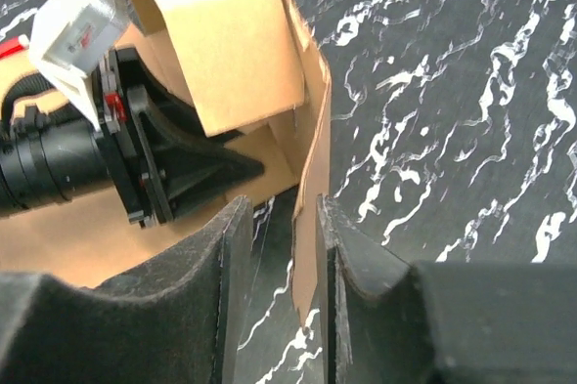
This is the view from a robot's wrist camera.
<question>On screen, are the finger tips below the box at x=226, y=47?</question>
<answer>Yes.</answer>
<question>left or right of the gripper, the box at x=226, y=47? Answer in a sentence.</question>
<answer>Relative to the end effector, the box at x=226, y=47 falls on the left.</answer>
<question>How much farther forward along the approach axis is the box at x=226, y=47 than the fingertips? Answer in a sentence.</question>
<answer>Moving straight along its axis, the tool tip reaches the level of the box at x=226, y=47 after 7.5cm.</answer>
